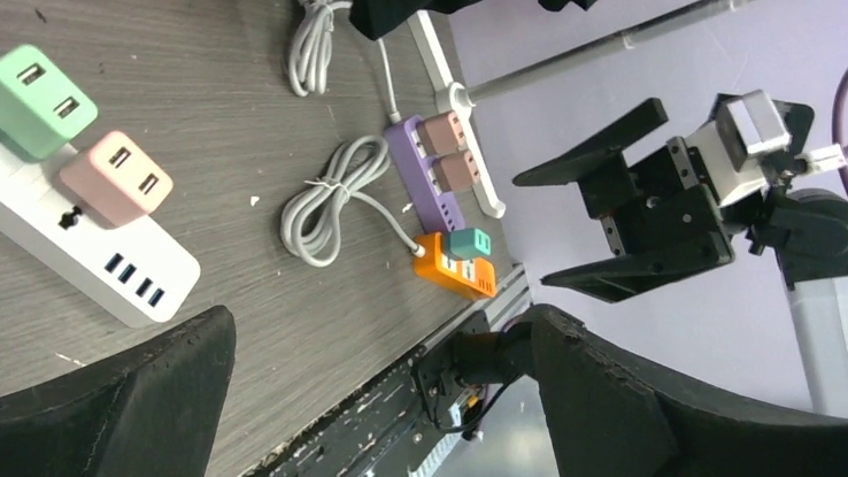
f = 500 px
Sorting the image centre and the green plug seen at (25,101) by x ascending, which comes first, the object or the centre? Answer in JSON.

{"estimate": "the object"}

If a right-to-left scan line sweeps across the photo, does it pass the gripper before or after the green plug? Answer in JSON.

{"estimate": "before"}

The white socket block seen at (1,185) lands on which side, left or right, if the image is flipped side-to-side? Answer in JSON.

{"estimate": "right"}

